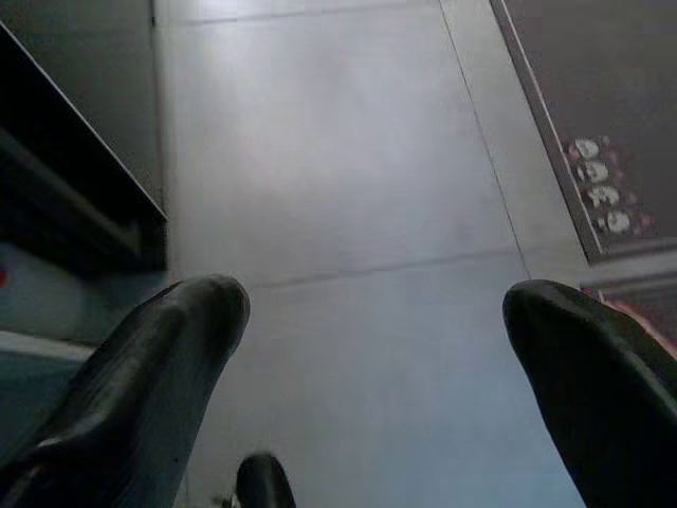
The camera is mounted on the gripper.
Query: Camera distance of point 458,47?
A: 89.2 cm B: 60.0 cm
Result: A
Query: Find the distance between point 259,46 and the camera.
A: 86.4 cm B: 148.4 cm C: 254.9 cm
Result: A
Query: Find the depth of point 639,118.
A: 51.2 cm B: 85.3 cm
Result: B
